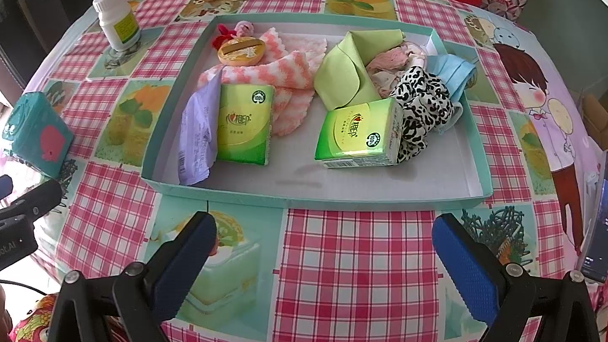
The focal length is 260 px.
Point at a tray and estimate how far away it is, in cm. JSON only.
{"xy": [449, 176], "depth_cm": 21.8}
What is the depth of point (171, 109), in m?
0.222
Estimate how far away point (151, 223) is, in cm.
18.3
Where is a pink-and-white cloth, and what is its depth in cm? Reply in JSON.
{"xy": [290, 63], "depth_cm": 22.9}
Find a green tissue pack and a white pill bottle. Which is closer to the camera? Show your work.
Green tissue pack: at (243, 132), depth ≈ 19.5 cm
White pill bottle: at (118, 25), depth ≈ 27.3 cm
Depths: 19.5 < 27.3
Closer: green tissue pack
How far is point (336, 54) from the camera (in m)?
0.239
